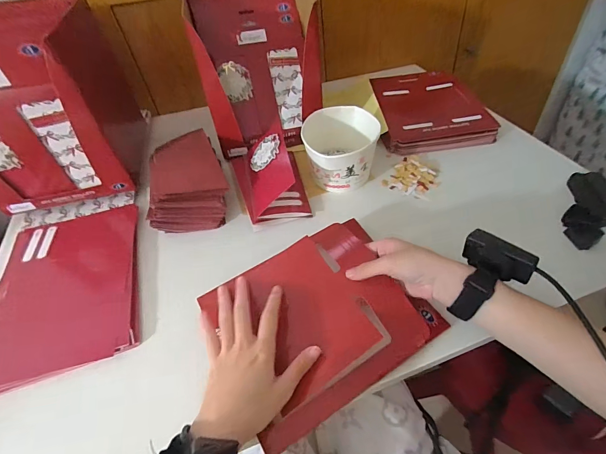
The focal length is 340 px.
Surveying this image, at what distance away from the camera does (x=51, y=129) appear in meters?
0.500

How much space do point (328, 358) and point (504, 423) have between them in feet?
1.428

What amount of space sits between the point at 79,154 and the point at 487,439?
0.807 m

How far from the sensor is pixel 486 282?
0.326 meters

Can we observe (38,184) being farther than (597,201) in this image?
Yes

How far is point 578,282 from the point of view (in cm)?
47.0

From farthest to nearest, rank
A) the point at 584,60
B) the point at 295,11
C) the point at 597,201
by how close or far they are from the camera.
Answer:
1. the point at 584,60
2. the point at 295,11
3. the point at 597,201

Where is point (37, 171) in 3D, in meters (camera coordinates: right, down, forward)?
(-0.438, -0.093, 0.595)

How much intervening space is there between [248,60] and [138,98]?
0.971 feet

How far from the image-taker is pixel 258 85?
66.1 centimetres

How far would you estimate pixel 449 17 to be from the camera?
2.972 feet

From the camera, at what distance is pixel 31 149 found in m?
0.580

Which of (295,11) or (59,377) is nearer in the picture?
(59,377)

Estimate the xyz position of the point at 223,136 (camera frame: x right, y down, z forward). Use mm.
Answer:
(-140, -162, 619)

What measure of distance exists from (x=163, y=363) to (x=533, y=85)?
1514mm

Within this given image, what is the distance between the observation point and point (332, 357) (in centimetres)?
35.3

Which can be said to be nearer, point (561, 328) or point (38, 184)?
point (561, 328)

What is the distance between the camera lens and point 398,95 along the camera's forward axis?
730 millimetres

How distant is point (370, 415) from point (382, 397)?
2.7cm

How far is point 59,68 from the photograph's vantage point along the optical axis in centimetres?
45.2

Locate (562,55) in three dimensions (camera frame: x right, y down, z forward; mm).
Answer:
(898, -593, 1111)

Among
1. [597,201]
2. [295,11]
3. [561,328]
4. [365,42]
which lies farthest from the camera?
[365,42]

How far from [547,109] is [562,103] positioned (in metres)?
0.062
